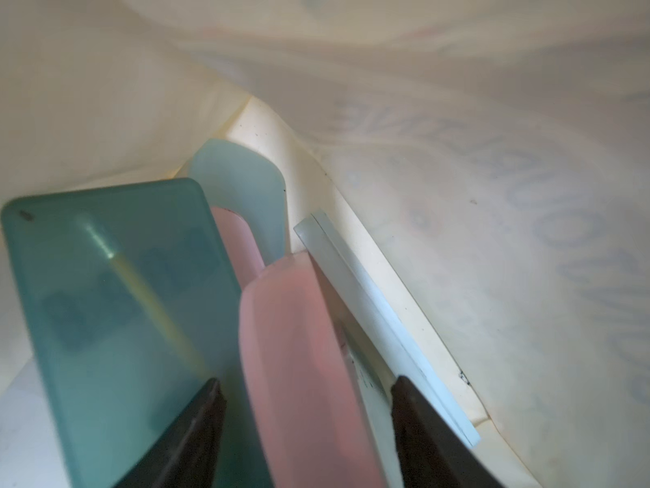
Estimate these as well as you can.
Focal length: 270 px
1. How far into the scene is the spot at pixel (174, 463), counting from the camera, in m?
0.060
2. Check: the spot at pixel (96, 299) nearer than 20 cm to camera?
Yes
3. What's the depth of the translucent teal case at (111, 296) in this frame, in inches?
3.4
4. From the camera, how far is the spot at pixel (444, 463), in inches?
2.8
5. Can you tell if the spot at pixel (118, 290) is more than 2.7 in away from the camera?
Yes
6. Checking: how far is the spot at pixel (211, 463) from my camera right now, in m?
0.083
